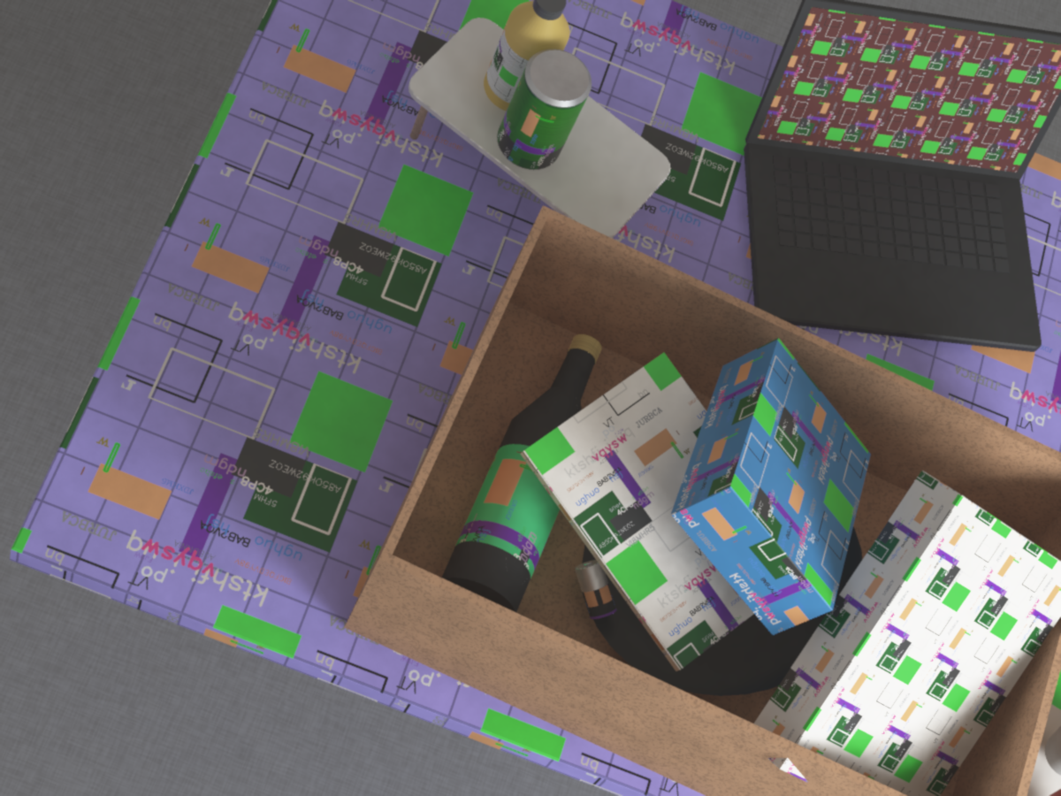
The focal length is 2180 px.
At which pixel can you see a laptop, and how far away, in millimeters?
(900, 174), 2368 millimeters

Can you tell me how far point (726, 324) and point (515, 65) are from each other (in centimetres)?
32.9

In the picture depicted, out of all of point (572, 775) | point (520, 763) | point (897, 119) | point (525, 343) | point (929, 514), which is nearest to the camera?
point (929, 514)

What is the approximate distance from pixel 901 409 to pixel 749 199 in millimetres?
335

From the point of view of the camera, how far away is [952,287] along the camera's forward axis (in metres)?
2.320

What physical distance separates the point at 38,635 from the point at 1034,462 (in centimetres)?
136.9

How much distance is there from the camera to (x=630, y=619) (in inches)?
80.65

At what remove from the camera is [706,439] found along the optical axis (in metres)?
1.944

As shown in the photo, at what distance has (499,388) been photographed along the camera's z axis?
2138mm

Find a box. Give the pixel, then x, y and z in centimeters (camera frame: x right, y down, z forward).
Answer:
(774, 487), at (21.2, 7.8, 189.3)

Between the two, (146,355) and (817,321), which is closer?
(146,355)

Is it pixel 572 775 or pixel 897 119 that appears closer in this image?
pixel 572 775

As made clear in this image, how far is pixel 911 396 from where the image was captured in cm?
206.6

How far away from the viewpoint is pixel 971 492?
216.4cm

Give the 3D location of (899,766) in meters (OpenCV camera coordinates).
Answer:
(0.332, 0.331, 1.956)

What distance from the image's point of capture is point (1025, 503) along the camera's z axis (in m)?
2.146

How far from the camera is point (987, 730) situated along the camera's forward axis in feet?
6.749

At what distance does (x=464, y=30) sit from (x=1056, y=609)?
2.705ft

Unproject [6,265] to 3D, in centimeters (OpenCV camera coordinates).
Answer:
(-73.4, -18.5, 304.7)
